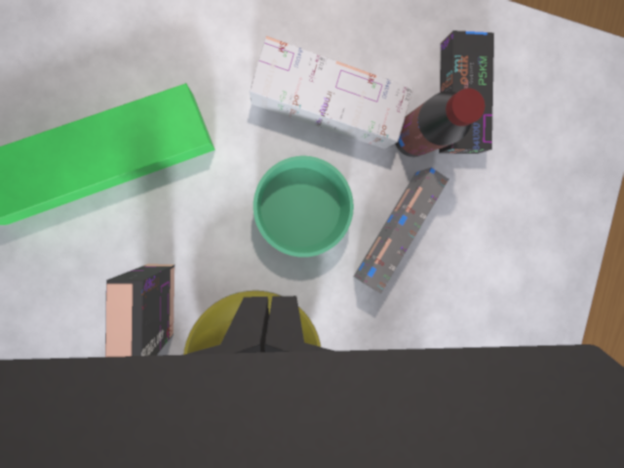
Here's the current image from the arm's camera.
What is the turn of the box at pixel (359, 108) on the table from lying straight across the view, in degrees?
approximately 17°

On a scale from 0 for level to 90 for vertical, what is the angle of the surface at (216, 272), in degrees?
approximately 0°

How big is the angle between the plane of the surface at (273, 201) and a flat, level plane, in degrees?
approximately 0°

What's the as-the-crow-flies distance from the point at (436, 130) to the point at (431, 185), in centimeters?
approximately 7 centimeters

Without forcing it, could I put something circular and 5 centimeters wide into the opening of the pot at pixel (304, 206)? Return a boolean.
true

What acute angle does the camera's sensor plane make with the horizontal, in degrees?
approximately 7°

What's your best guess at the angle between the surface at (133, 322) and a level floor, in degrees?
approximately 0°

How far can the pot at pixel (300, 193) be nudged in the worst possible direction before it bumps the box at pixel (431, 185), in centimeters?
approximately 4 centimeters

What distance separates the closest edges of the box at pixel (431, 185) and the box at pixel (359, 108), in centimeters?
approximately 5 centimeters

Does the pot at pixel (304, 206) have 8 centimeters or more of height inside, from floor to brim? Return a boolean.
false

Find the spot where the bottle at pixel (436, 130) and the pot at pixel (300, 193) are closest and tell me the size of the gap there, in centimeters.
approximately 8 centimeters

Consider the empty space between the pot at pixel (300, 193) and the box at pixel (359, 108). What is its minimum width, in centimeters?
approximately 4 centimeters

